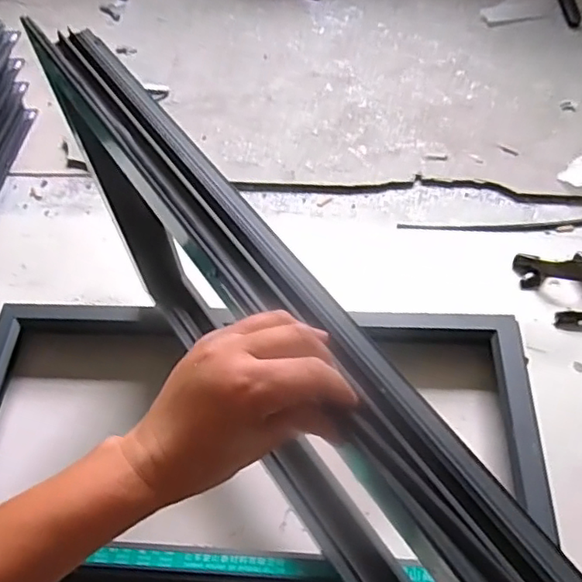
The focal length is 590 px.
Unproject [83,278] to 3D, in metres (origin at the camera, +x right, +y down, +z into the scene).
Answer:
(-0.401, -0.023, 1.125)

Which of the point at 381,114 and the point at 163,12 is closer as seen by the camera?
the point at 381,114

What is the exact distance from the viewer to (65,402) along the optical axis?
0.993m

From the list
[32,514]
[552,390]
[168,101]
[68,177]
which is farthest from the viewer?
[168,101]

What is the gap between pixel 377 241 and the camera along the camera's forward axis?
1.193 meters

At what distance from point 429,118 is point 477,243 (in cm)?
38.1

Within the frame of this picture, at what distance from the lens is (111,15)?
1.701 m

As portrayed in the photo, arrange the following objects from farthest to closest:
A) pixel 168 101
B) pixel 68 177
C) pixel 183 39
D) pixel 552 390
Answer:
pixel 183 39 > pixel 168 101 > pixel 68 177 > pixel 552 390

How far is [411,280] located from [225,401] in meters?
0.889

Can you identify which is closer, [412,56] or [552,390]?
[552,390]

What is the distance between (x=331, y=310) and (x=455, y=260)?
0.789 m

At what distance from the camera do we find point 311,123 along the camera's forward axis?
4.522 feet

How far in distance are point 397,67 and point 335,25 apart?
24.8 centimetres

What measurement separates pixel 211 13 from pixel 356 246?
93.4cm

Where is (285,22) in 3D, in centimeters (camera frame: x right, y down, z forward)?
(-1.8, -72.2, 166.7)

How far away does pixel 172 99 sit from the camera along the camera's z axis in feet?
4.767

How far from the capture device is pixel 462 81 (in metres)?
1.478

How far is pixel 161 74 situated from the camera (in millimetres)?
1531

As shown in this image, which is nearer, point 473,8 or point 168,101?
point 168,101

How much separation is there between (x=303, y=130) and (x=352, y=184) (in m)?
0.196

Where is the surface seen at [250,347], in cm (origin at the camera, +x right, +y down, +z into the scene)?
(-2.2, 3.0, 31.2)

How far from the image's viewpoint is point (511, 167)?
4.215 ft

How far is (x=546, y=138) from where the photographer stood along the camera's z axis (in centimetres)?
134.4
